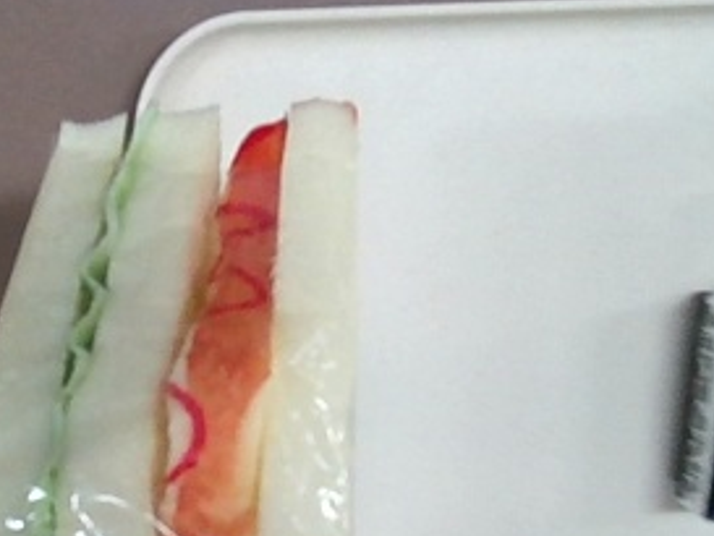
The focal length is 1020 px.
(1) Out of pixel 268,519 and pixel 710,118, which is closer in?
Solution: Pixel 268,519 is nearer.
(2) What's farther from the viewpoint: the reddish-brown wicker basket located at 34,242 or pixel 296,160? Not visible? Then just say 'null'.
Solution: null
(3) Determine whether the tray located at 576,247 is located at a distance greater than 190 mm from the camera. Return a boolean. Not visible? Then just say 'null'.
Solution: true
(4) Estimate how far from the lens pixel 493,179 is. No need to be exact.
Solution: It's about 330 mm away.
